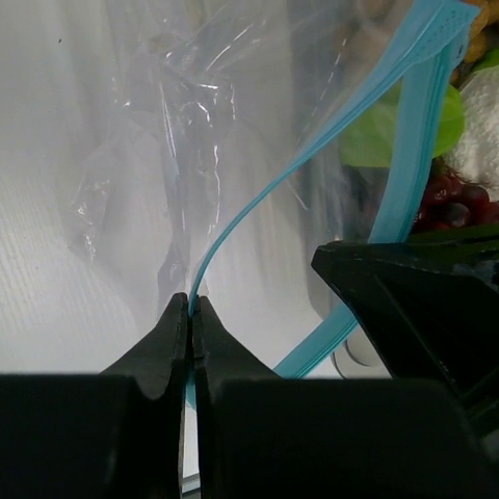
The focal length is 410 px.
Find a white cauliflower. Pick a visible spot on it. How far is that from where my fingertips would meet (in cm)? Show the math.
Where the fingertips would meet: pixel (193, 306), depth: about 14.9 cm
White cauliflower: pixel (490, 156), depth: about 26.6 cm
Forward = object depth - fingertip depth = 26.6 - 14.9 = 11.7 cm
Right of the fingertips: about 19.5 cm
Down from the fingertips: about -8.4 cm
Total distance = sqrt(forward^2 + right^2 + down^2) = sqrt(11.7^2 + 19.5^2 + (-8.4)^2) = 24.2 cm
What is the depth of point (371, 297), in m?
0.154
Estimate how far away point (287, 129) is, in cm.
30.2
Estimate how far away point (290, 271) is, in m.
0.332
